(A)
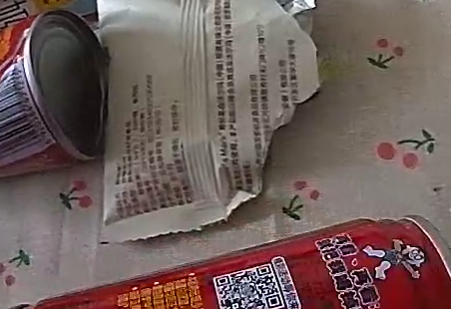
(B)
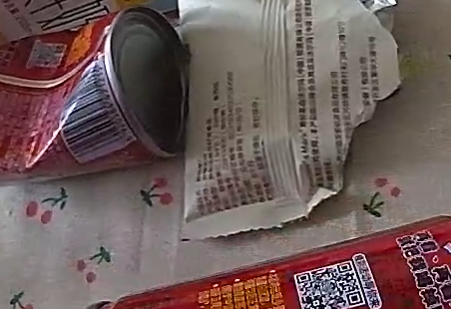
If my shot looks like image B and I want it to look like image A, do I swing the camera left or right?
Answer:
right
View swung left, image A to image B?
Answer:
yes
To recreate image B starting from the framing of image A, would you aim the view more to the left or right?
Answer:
left
